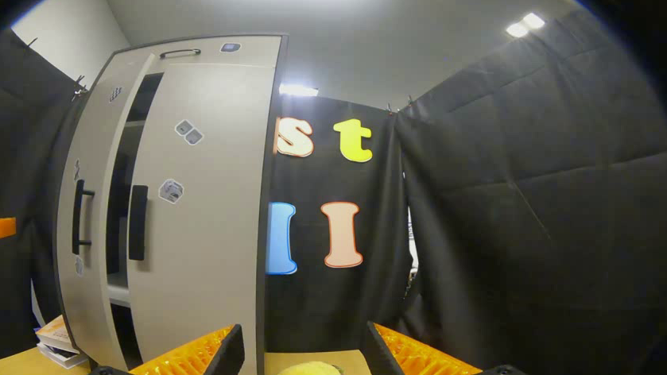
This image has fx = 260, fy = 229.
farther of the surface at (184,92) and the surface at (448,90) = The surface at (448,90).
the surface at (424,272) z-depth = 35.9 inches.
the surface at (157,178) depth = 15.1 inches.
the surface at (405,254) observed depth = 40.5 inches.
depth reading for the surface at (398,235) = 41.8 inches.
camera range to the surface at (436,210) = 36.6 inches.
